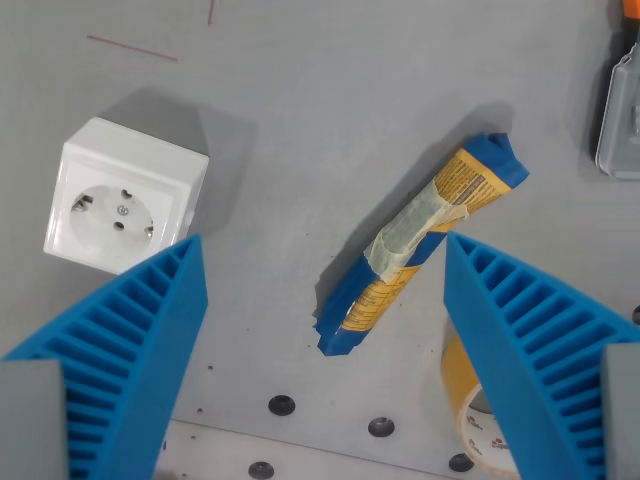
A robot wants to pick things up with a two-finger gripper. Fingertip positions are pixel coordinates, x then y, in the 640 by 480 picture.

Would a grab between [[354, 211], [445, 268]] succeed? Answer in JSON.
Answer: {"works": true}

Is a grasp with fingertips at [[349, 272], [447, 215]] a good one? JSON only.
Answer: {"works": false, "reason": "too_narrow"}

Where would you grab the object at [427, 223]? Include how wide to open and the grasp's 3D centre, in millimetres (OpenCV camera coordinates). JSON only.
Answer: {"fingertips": [[362, 217], [434, 266]], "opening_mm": 53, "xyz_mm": [44, -2, 346]}

